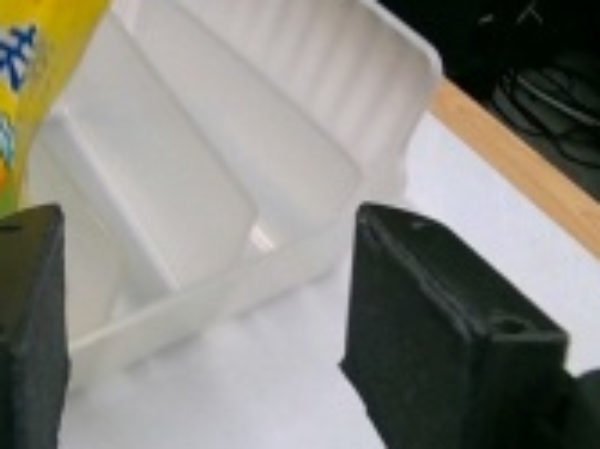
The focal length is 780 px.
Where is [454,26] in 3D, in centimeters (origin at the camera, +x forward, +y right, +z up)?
(156.2, 28.4, 37.6)

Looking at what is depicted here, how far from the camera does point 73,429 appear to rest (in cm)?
24.2

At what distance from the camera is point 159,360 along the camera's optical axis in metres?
0.272

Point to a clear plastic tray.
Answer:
(317, 66)

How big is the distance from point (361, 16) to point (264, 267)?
106 mm

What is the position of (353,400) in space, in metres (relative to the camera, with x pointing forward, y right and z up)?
(0.292, 0.018, -0.063)

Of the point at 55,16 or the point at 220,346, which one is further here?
the point at 220,346

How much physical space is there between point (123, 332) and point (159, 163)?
86mm

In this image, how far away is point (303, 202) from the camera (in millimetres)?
309

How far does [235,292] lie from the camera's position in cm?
27.0

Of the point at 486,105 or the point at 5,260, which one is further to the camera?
the point at 486,105

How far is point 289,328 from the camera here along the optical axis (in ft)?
0.997

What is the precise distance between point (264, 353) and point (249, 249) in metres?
0.046

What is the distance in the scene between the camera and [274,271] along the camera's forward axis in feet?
0.922

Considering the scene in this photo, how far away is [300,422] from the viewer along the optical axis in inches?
10.90

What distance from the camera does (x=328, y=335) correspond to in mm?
309

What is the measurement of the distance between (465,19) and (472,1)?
3.5 cm

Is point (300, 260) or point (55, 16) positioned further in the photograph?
point (300, 260)
